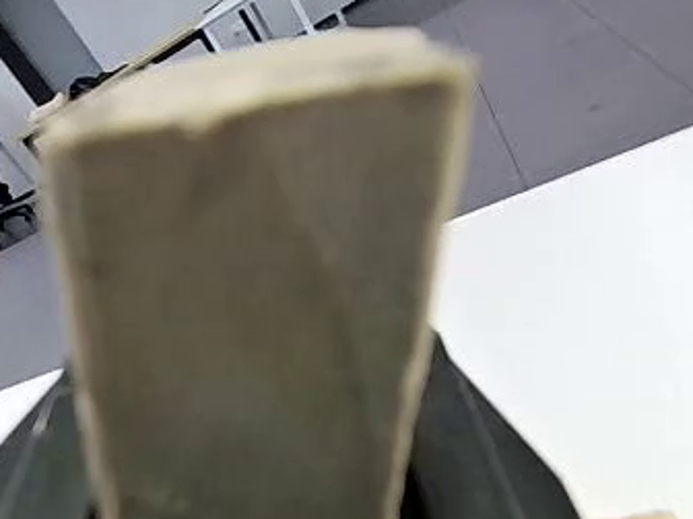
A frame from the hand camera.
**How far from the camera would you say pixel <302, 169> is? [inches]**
The camera is 1.9 inches from pixel <302, 169>.

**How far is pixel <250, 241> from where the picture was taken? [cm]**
Roughly 4.9 centimetres from the viewpoint.

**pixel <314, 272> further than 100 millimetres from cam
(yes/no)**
No.

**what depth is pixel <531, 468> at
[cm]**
Roughly 6.6 centimetres from the viewpoint.

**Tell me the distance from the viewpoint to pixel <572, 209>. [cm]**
39.5 centimetres from the camera.

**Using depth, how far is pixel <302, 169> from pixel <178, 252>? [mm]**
Estimated: 12 millimetres.

